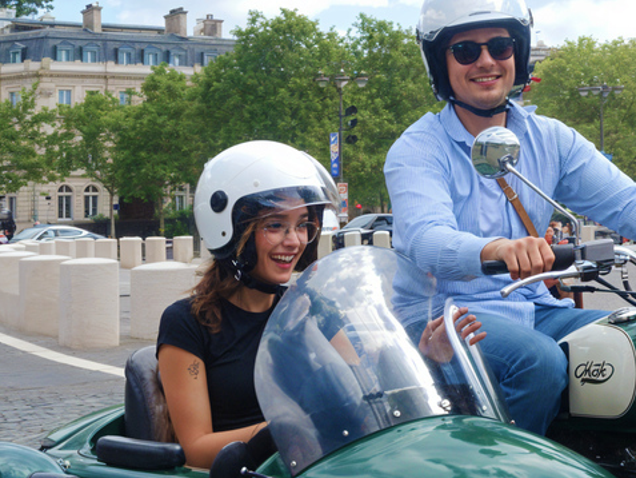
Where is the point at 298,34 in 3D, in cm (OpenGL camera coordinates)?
(-87, 901, -5023)

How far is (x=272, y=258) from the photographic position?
3.10 m

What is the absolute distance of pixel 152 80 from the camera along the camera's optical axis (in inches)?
2440

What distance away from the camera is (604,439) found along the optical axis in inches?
104

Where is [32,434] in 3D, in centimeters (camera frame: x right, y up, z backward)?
(-163, -112, -664)

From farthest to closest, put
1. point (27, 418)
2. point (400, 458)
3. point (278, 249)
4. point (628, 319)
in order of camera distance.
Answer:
1. point (27, 418)
2. point (278, 249)
3. point (628, 319)
4. point (400, 458)

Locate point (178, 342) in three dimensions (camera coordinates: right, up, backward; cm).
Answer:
(-35, -26, -291)

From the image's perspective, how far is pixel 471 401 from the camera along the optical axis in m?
2.46

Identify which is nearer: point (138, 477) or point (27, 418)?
point (138, 477)

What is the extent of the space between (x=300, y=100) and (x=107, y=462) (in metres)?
47.4

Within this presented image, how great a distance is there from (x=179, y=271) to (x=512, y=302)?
357 inches

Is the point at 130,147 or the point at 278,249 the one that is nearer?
the point at 278,249

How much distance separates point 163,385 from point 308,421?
2.30 feet

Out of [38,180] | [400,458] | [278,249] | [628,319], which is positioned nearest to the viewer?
[400,458]

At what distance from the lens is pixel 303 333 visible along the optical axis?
2.42 metres

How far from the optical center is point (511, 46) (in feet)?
10.7

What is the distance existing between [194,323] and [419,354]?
29.6 inches

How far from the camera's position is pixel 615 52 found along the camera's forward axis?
241ft

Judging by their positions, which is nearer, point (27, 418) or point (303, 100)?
point (27, 418)

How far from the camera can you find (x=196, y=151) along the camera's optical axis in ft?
190

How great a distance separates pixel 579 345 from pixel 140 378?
44.8 inches

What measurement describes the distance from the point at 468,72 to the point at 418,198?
0.46 m

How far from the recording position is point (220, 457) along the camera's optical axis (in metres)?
2.35
